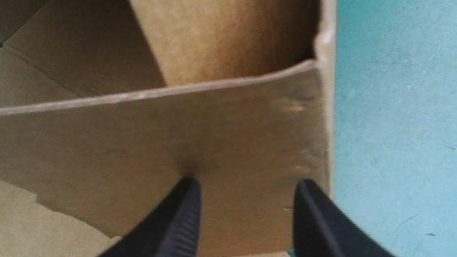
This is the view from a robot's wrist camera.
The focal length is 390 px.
<question>how far from the box located at (150,66) are the gripper tips right now</question>
<answer>20.6 cm</answer>
